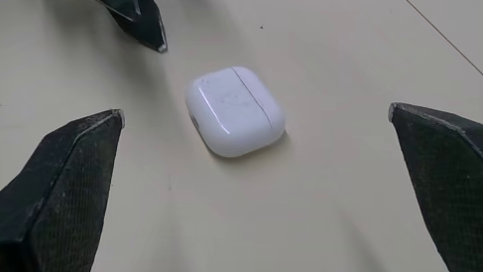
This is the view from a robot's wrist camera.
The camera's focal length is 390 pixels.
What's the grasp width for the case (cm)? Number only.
4.7
